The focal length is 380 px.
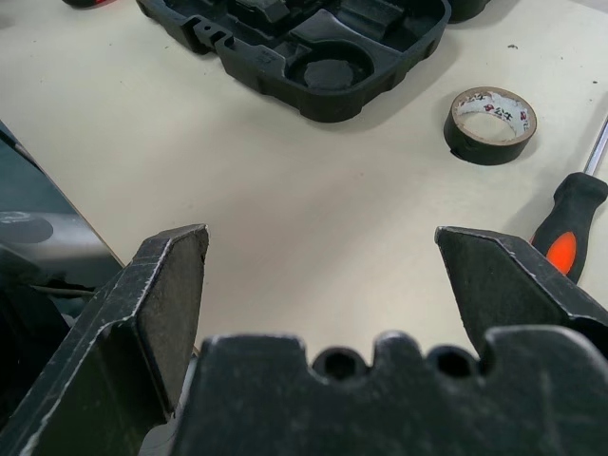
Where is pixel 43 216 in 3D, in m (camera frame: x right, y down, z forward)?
(-0.288, -0.013, 0.416)

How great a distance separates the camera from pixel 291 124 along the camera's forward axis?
10.13 inches

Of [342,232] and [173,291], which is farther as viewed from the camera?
[342,232]

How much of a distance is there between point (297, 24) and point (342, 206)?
181 mm

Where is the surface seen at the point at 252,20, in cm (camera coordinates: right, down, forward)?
(-3.9, -16.8, 30.2)

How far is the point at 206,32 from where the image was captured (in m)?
0.28

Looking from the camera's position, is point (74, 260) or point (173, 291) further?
point (74, 260)

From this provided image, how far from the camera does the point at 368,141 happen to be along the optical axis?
9.81 inches

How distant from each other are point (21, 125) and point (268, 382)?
321 millimetres

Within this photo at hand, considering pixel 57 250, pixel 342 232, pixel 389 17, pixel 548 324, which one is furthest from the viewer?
pixel 57 250

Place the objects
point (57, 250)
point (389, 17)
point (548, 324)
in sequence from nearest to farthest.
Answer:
point (548, 324) → point (389, 17) → point (57, 250)

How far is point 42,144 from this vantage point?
266mm

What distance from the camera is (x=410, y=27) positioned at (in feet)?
0.98

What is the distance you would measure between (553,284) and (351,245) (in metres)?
0.14

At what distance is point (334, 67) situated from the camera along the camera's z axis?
0.903 ft

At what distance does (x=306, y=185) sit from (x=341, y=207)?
0.03m

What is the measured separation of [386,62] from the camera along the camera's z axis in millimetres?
270

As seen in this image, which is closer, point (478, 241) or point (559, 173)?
point (478, 241)

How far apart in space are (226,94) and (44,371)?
0.25 metres

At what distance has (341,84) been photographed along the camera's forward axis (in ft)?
0.88

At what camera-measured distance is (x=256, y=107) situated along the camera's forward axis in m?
0.27

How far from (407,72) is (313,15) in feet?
0.29

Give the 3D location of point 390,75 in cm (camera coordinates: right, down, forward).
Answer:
(6.5, -10.8, 26.5)
